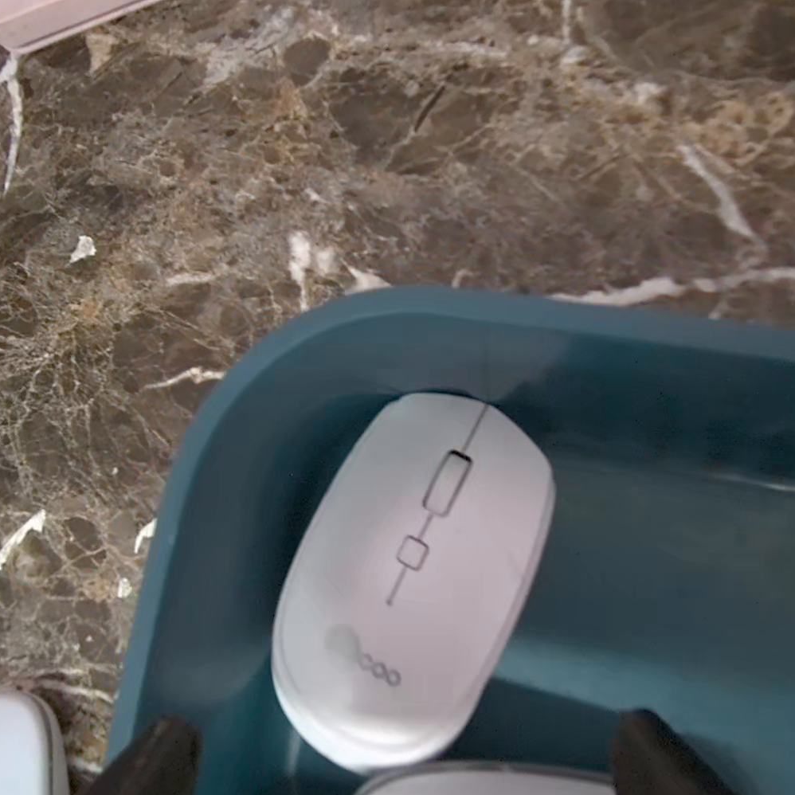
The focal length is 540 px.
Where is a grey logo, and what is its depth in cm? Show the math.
Location: (344, 647)
Edge pixels: (328, 631), (401, 680)
Span in pixels = sqrt((401 - 328)^2 + (680 - 631)^2) = 88 px
Real span: about 2.1 cm
Distance from the camera = focal length * real span / span in pixels = 540 * 2.1 / 88 = 12.9 cm
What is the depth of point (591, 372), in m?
0.115
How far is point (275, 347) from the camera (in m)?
0.109
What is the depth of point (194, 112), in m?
0.197
